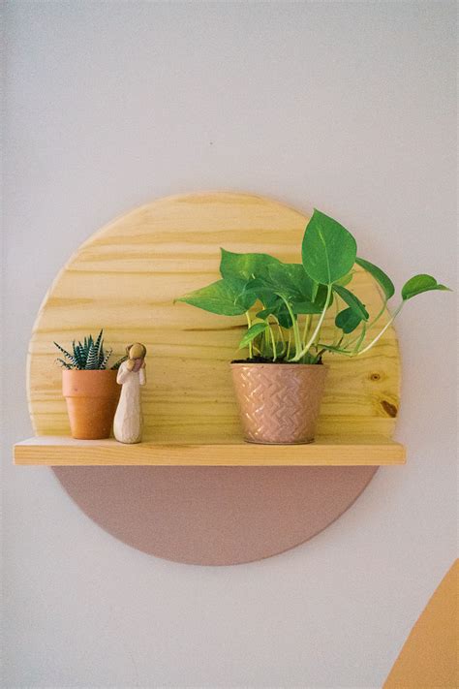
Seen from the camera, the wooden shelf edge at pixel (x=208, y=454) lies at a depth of 1.234 m.
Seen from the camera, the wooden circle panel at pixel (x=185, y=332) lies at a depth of 1.367 m.
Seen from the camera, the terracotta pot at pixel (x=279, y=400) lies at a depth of 1.242 m.
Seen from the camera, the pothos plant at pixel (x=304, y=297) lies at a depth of 1.260 m.
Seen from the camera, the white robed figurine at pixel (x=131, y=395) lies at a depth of 1.259 m.
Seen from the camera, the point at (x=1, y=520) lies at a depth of 1.395 m.
